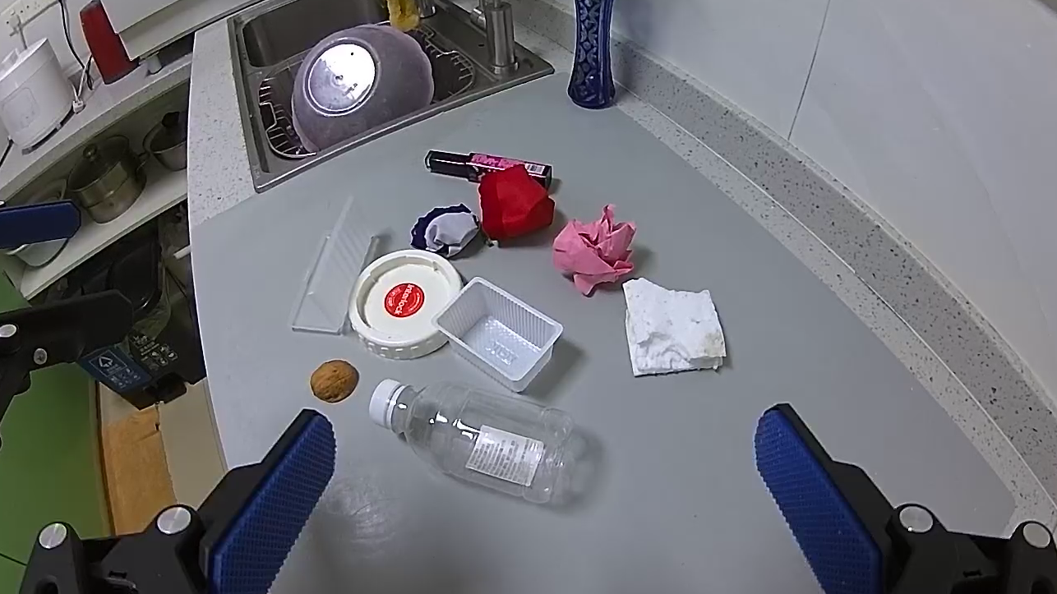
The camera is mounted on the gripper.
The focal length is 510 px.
Operator: Which side of the frame, right or left, would you cut away to lose the white tissue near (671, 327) while keeping the lid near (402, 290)?
Robot: Right
Operator: Should a gripper that must stay clear of the lid avoid moving right from the white tissue, as seen by the camera?
Robot: No
